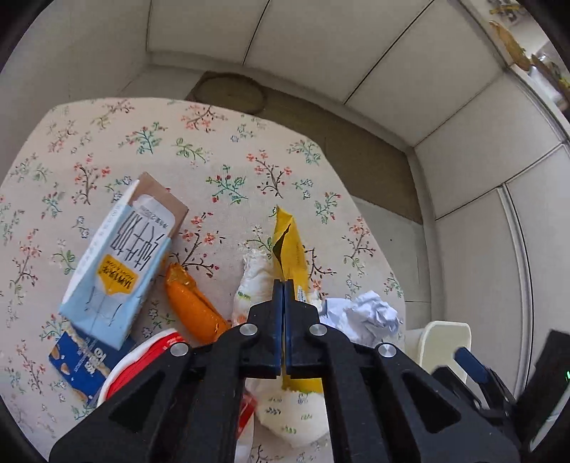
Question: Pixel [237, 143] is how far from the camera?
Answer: 23.0 cm

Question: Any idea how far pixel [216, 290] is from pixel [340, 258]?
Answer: 14.0 cm

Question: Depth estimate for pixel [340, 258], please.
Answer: 24.3 cm

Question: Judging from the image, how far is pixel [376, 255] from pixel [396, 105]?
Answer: 71.7 cm

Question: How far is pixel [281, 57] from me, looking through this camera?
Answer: 55.7 cm

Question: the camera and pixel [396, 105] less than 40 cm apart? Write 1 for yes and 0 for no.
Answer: 0

